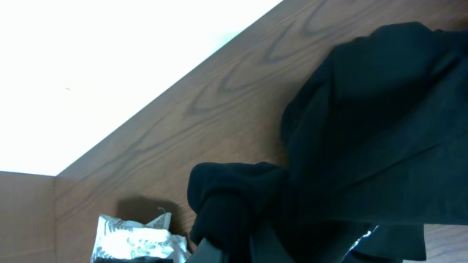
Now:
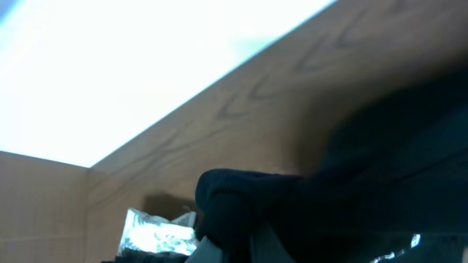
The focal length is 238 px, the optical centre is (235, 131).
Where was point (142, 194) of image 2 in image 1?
[114, 199]
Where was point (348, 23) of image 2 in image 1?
[311, 11]
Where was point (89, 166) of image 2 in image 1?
[55, 175]
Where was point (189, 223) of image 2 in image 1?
[165, 225]
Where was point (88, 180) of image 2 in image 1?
[55, 189]
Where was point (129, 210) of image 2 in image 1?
[100, 217]
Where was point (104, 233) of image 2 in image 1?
[77, 243]
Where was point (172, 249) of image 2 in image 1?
[147, 253]
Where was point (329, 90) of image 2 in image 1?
[296, 80]
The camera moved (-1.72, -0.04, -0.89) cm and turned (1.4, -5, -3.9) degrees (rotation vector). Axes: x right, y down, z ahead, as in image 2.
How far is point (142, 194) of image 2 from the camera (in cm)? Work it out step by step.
Same point in image 1: (114, 199)
Lens distortion: small
With the camera's turn undone = (114, 199) rotated by (-1.4, 5, 3.9) degrees = (134, 195)
Disparity in x = 134 − 142 = -8 px, too small to triangulate
Depth ≈ 60.7 cm
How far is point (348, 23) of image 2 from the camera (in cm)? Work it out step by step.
Same point in image 1: (311, 11)
Lens distortion: small
With the camera's turn undone = (311, 11) rotated by (-1.4, 5, 3.9) degrees = (342, 21)
Disparity in x = 342 − 348 = -6 px, too small to triangulate
Depth ≈ 46.8 cm
